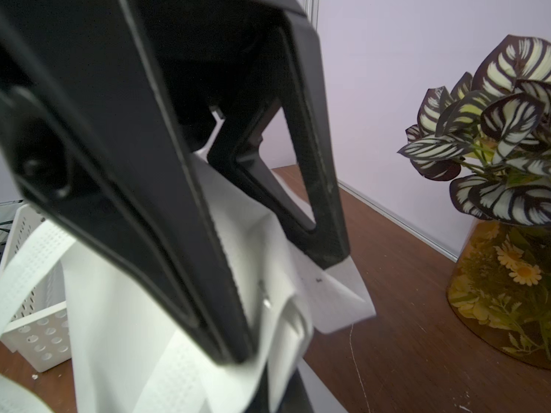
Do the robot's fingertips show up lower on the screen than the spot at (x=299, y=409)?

no

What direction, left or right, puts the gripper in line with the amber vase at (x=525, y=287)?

right

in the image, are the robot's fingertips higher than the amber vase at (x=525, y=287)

no

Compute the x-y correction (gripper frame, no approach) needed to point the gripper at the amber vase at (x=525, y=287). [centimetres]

right by 27.7 cm, then down by 9.0 cm

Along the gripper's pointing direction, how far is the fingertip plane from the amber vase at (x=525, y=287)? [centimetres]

approx. 14.3 cm

